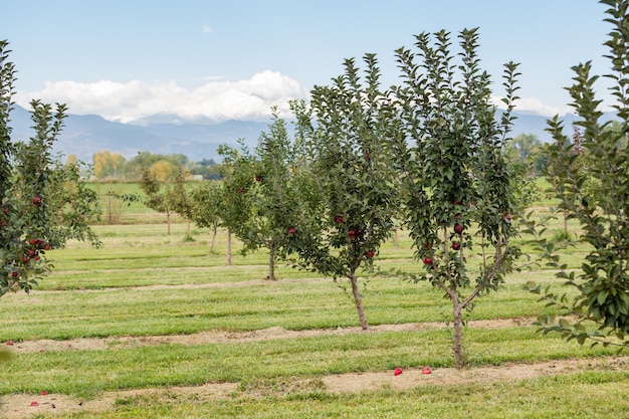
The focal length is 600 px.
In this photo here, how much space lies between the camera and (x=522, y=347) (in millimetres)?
9797

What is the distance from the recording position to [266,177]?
1054 centimetres

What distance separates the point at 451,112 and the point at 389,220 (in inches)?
96.1

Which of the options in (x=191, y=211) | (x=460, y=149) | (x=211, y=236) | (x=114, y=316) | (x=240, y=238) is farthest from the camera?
(x=211, y=236)

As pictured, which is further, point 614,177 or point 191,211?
point 191,211

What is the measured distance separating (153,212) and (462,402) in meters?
62.2

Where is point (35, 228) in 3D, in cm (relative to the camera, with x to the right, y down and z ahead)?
(-390, 27, 841)

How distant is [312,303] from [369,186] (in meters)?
6.58

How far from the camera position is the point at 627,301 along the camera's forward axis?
4.30 metres

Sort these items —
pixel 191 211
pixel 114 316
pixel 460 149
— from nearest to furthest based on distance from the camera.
pixel 460 149
pixel 114 316
pixel 191 211

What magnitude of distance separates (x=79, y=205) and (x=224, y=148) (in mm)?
6933

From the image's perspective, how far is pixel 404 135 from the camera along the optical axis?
8062 millimetres

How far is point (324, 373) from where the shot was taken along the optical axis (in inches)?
343

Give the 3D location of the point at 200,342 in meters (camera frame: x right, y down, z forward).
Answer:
(-2.14, 2.49, 11.31)

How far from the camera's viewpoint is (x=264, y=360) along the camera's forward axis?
9500 mm

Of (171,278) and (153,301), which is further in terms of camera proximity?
(171,278)

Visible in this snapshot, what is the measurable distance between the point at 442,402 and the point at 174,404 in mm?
3327

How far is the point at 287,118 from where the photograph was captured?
13188mm

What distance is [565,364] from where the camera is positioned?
8891 mm

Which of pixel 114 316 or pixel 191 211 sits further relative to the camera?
pixel 191 211

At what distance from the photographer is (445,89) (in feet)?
26.0

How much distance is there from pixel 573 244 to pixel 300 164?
267 inches

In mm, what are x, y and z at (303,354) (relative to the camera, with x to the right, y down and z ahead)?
(-172, 2356, 9797)
